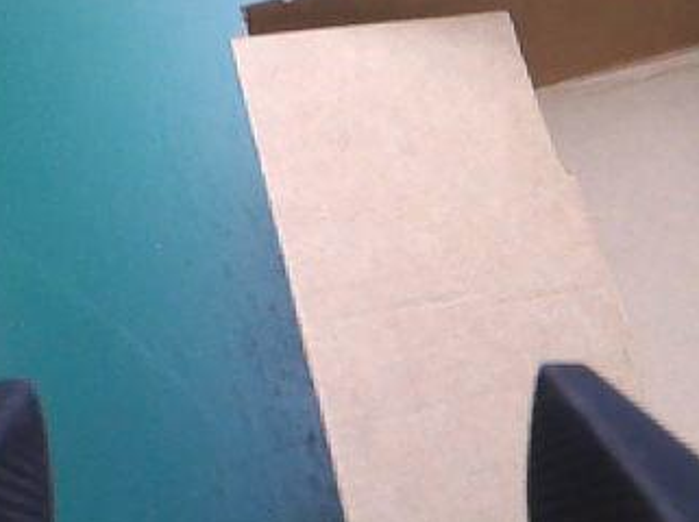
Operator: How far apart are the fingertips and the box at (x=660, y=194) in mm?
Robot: 320
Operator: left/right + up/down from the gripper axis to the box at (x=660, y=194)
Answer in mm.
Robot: right: 145, down: 81
